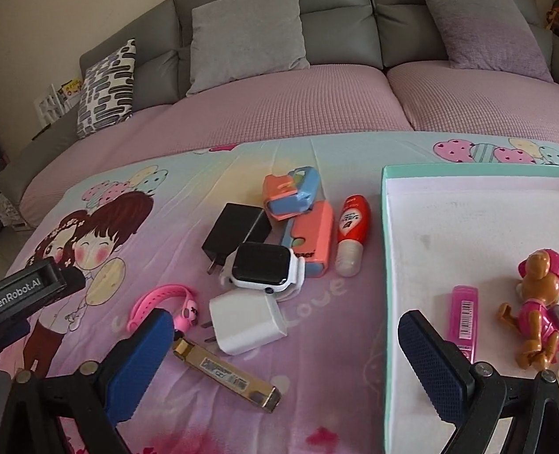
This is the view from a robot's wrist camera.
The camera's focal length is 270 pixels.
Is the point at [112, 341] nearer the camera than the point at [488, 284], or is it the reverse? That's the point at [488, 284].
How far is it from the point at [213, 77] over to the point at [488, 284]? approx 85.6 cm
which one closer to camera, the point at [427, 424] or the point at [111, 193]? The point at [427, 424] is closest.
In this photo, does the point at [367, 201] lie less than 14 cm from the point the shot was taken from? no
